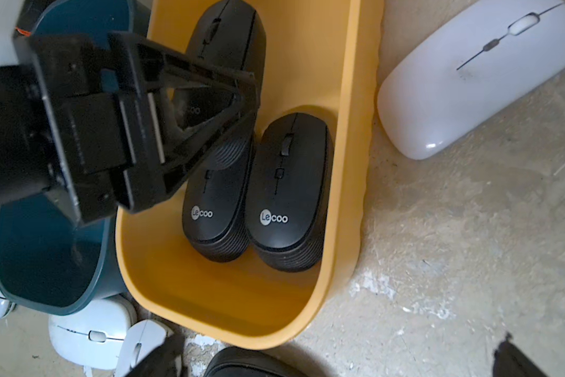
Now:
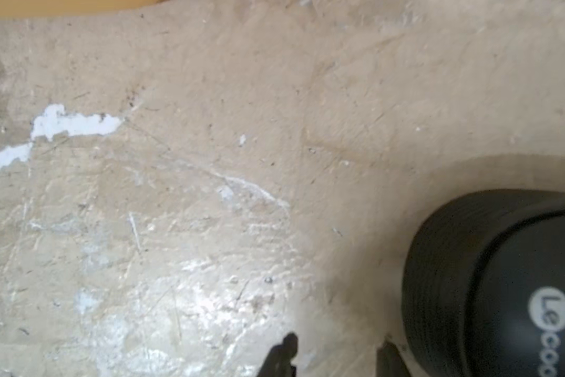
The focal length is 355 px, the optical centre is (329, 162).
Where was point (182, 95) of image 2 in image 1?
[321, 333]
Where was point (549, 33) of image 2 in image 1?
[533, 339]
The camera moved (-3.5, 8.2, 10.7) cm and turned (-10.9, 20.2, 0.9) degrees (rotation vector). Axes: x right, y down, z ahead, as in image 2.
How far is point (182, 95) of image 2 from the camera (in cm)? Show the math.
Same point in image 1: (321, 333)
Lens distortion: small, but non-square pixels can throw off triangulation
Estimated depth ~ 12.5 cm
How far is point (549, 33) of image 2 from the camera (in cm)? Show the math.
Same point in image 1: (533, 339)
Lens distortion: small, but non-square pixels can throw off triangulation
Estimated depth ~ 11.1 cm
